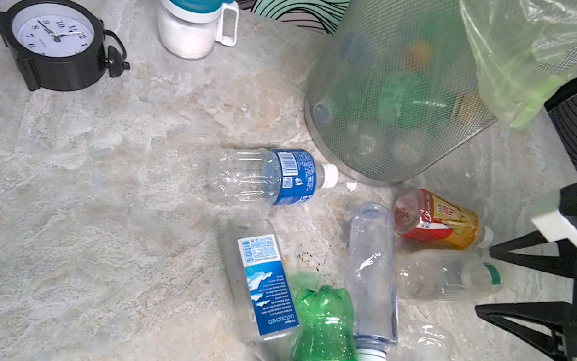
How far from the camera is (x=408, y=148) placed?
1.375 ft

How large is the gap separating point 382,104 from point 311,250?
0.18 metres

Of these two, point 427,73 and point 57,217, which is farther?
point 427,73

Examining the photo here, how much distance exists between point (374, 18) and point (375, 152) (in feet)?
0.48

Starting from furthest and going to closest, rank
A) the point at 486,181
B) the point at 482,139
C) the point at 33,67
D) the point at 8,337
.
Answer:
the point at 482,139 > the point at 486,181 > the point at 33,67 > the point at 8,337

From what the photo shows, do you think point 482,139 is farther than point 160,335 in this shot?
Yes

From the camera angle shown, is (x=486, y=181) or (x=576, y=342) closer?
(x=576, y=342)

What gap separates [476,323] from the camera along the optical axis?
0.44 meters

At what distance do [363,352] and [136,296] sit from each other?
0.783ft

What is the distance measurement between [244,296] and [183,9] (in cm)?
34.1

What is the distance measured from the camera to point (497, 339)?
443mm

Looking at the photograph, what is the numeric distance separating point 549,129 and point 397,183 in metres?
0.49

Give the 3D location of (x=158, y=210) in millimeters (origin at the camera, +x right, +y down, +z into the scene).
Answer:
(-151, 32, 341)

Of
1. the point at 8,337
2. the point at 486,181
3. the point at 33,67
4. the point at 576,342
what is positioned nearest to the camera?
the point at 8,337

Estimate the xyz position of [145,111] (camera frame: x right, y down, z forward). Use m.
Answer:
(-0.188, -0.083, 0.397)

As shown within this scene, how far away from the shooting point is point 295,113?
0.50 meters

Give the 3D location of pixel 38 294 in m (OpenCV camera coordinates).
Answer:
(-0.235, 0.099, 0.255)

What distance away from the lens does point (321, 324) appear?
0.981ft

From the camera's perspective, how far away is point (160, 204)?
34.5 centimetres

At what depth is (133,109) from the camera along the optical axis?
391mm

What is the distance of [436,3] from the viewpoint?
1.007 ft

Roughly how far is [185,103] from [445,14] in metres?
0.30

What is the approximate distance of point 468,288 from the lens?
441 mm
